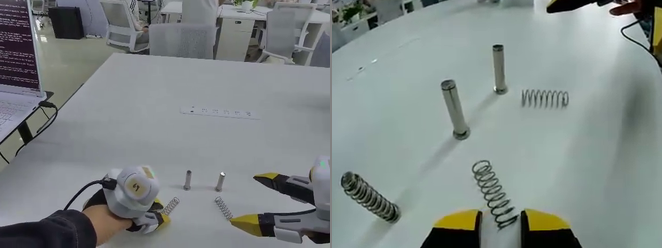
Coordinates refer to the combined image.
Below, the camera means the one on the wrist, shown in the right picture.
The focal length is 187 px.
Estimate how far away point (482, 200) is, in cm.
12.9
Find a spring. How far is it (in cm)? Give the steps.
Pixel: (493, 193)
Edge pixels: (482, 198), (503, 188)
Size in the image = sqrt((503 - 482)^2 + (198 - 188)^2) = 23 px
Actual size: about 1.7 cm
Depth = focal length * actual size / size in the image = 187 * 1.7 / 23 = 13.8 cm
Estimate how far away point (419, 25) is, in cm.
54.3
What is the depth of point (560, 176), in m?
0.141
